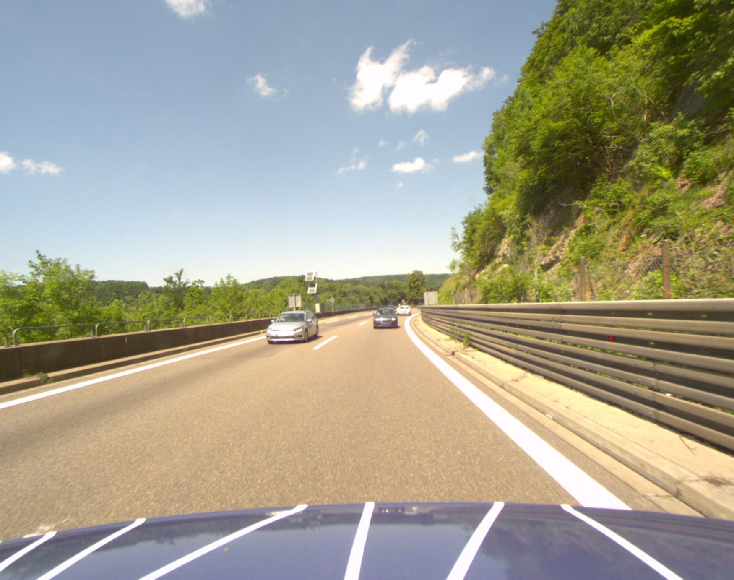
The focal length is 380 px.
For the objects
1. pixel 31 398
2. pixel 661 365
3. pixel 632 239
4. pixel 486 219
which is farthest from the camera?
pixel 486 219

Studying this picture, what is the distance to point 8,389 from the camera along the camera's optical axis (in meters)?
7.91

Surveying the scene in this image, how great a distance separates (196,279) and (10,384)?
38023mm

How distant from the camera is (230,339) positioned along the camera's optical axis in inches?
750

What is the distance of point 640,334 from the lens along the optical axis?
405cm

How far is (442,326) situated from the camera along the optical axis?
20140mm

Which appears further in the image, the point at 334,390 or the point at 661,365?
the point at 334,390

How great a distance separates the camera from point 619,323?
4455 mm

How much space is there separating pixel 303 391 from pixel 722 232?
9.17 m

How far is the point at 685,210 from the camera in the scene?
9.12m

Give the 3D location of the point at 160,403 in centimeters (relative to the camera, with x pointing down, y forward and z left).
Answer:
(210, 695, 380)

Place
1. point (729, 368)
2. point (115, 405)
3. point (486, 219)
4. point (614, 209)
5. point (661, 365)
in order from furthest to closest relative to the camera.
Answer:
point (486, 219)
point (614, 209)
point (115, 405)
point (661, 365)
point (729, 368)

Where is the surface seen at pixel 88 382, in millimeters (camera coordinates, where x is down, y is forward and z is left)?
(2265, 9223, 6755)

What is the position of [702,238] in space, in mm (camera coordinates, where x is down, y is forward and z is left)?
(-1004, 7645, -6713)

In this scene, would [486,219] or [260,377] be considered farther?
[486,219]

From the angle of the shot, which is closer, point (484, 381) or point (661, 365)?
point (661, 365)

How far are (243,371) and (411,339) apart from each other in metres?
9.08

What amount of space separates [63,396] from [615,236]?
17.1 metres

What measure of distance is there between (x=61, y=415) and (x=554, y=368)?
8.25 meters

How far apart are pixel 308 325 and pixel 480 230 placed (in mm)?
35144

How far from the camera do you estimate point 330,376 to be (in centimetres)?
923

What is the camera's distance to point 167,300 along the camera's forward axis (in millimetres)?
38002

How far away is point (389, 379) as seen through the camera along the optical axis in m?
8.47
